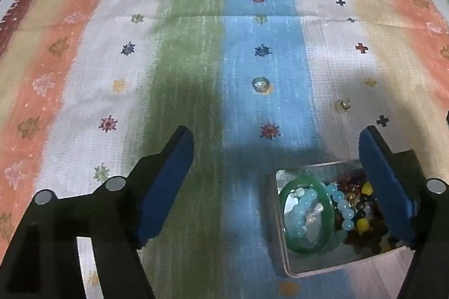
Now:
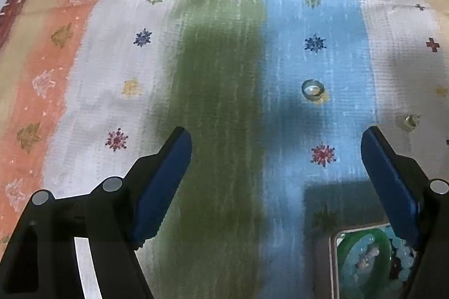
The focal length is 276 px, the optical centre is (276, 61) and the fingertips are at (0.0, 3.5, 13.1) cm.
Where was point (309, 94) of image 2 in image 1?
[258, 87]
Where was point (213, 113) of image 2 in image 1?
[185, 100]
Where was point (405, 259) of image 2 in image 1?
[345, 211]
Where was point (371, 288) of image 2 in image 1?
[320, 239]
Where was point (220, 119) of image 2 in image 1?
[190, 105]
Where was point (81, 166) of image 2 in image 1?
[78, 146]
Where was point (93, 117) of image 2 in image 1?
[88, 108]
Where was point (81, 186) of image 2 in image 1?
[78, 160]
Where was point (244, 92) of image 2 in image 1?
[208, 86]
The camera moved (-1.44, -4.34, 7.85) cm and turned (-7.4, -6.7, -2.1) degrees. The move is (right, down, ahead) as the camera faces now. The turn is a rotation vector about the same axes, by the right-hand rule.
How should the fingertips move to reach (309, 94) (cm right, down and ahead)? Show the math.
Match in image 1: (258, 87)
Lens distortion: small
Without the rotation = (258, 87) rotated by (7.4, 6.7, 2.1) degrees = (290, 51)
Disparity in y = 51 - 94 = -43 px
Pixels from centre = 51 - 61 = -10 px
Depth = (focal length · move down - pixels from centre · move ahead) / disparity = (276 · (-4.34) - (-10) · 7.85) / (-43) = (-1197.84 - (-78.5)) / (-43) = -1119.34 / (-43) = 26.0 cm
Right of the camera = (x - centre x) · depth / focal length = (309 - 276) · 26.0 / 276 = 3.1 cm
Down from the camera = (y - centre y) · depth / focal length = (94 - 61) · 26.0 / 276 = 3.1 cm
From the fingertips = (right, down, depth) - fingertips = (3.1, 3.1, 26.0) - (0.0, 3.5, 13.1) = (3.1, -0.4, 12.9) cm
Between the fingers? no
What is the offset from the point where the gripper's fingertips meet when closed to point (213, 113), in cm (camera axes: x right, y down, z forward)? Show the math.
Match in image 1: (185, 100)
Lens distortion: small
Without the rotation = (185, 100) rotated by (7.4, 6.7, 2.1) degrees = (220, 61)
Disparity in y = 61 - 113 = -52 px
Pixels from centre = 61 - 61 = 0 px
Depth = (focal length · move down - pixels from centre · move ahead) / disparity = (276 · (-4.34) - 0 · 7.85) / (-52) = (-1197.84 - 0) / (-52) = -1197.84 / (-52) = 23.0 cm
Right of the camera ≈ -5.4 cm
Down from the camera ≈ 4.5 cm
From the fingertips = (right, down, depth) - fingertips = (-5.4, 4.5, 23.0) - (0.0, 3.5, 13.1) = (-5.4, 1.0, 9.9) cm
Between the fingers? no
